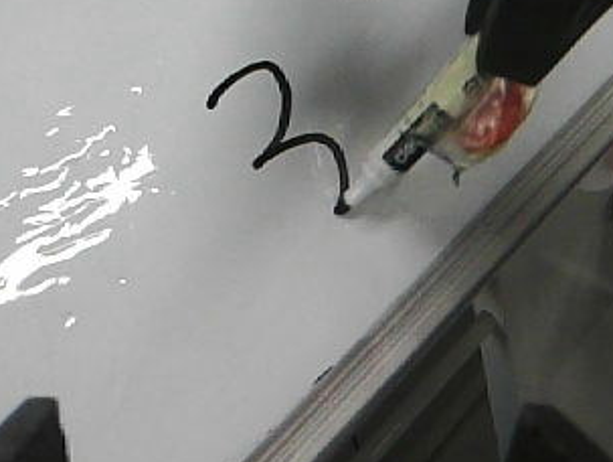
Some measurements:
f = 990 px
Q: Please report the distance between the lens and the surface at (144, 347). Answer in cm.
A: 32.1 cm
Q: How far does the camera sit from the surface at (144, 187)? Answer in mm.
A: 325 mm
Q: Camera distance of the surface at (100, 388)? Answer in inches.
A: 12.3 in
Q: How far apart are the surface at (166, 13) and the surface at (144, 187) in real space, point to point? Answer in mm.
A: 60 mm
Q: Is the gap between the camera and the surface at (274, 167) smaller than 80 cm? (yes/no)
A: yes
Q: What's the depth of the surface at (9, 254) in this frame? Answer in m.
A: 0.304 m
